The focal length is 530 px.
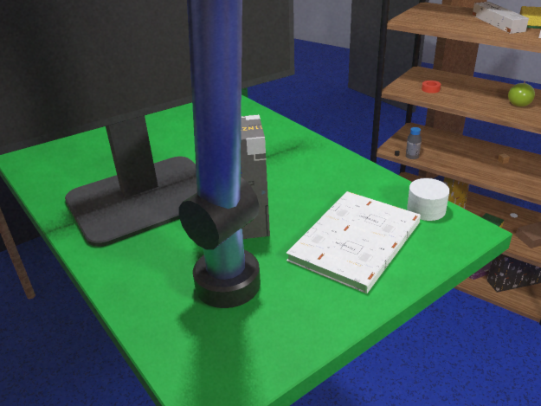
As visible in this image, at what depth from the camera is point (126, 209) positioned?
2.675ft

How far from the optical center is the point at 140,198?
2.748ft

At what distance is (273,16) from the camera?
81.7 cm

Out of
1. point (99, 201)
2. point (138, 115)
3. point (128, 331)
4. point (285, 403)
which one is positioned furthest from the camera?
point (99, 201)

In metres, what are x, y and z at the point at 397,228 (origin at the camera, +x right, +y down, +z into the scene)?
(0.178, 0.035, 0.742)

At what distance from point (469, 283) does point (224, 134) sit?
1553 millimetres

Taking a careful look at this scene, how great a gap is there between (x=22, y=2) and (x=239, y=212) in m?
0.362

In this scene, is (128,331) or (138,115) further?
(138,115)

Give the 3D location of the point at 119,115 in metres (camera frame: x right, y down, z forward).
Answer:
(-0.217, -0.126, 0.761)

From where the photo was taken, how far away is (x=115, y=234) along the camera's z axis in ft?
2.506

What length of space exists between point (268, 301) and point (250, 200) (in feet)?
0.447

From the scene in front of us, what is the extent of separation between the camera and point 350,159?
3.053 feet

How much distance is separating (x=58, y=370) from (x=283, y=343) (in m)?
1.275

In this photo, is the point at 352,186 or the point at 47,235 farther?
the point at 352,186

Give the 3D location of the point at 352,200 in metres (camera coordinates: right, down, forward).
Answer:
(0.124, -0.004, 0.803)

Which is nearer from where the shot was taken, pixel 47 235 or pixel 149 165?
pixel 47 235

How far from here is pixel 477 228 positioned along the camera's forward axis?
75.6cm

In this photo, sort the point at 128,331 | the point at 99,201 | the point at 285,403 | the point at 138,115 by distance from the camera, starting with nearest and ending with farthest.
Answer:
the point at 285,403
the point at 128,331
the point at 138,115
the point at 99,201

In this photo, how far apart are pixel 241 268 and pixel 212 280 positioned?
0.125 feet

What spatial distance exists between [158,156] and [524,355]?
1.281 meters

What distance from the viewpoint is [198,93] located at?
499 mm

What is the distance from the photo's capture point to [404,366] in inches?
62.53

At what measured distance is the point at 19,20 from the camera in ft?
2.087
